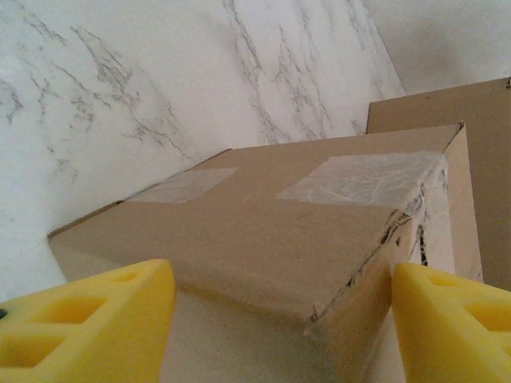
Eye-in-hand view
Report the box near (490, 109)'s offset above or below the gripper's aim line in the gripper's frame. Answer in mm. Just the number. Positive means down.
46
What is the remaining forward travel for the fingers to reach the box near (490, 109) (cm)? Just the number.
27.6
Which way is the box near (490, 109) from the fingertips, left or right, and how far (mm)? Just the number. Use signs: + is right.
216
